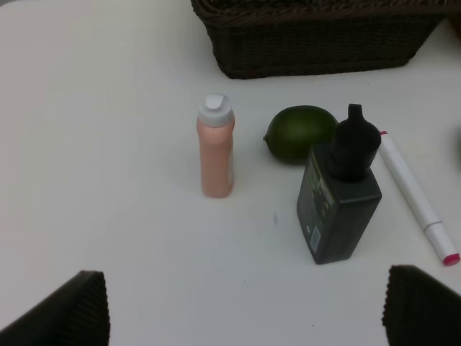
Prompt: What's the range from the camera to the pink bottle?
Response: 0.381 metres

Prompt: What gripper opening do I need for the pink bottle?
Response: 0.030 metres

